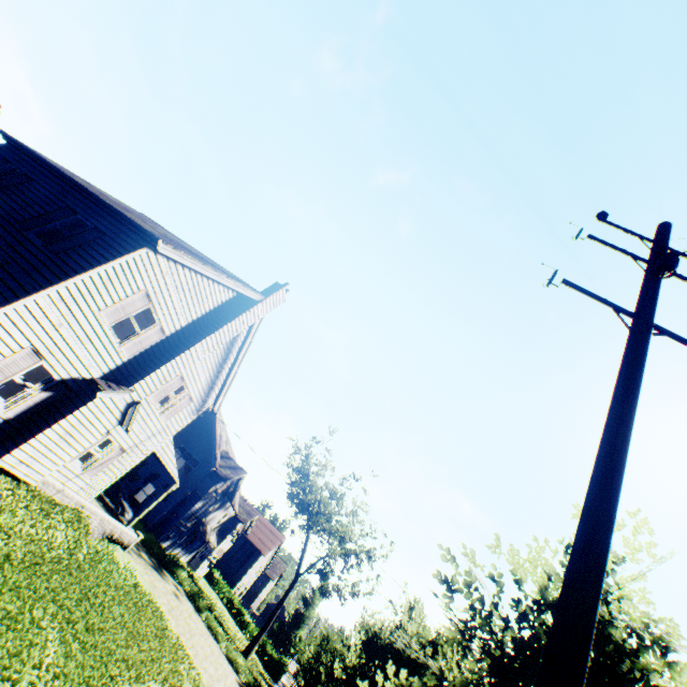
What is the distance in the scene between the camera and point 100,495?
21.0m

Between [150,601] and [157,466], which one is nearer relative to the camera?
[150,601]

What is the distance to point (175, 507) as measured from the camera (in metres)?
29.2

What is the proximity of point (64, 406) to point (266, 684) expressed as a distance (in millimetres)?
36385

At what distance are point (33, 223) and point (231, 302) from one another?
7021 mm

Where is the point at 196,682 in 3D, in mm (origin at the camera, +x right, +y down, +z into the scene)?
(-6762, 15629, 15852)

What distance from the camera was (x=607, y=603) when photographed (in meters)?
4.21

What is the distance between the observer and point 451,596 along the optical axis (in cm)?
473

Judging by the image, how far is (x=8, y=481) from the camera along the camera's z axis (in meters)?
10.9

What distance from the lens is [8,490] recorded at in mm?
10633

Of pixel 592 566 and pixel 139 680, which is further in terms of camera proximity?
pixel 139 680

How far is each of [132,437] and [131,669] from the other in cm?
803

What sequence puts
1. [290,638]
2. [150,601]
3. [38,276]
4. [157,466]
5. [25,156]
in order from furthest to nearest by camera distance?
1. [290,638]
2. [157,466]
3. [150,601]
4. [25,156]
5. [38,276]

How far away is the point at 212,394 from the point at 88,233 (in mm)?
9707

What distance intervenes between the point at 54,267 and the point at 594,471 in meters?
13.2

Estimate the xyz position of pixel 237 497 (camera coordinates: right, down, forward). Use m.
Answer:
(-13.60, 19.82, 44.19)

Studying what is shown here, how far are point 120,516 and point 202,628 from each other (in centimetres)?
1031

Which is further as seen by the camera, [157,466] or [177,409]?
[157,466]

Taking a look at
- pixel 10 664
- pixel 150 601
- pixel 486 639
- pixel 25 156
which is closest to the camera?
pixel 486 639

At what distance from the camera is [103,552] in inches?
642

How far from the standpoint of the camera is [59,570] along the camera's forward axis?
36.3ft

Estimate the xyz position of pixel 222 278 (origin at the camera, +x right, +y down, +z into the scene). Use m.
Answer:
(-4.90, -2.64, 13.95)

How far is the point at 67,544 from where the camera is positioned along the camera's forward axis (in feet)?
42.4
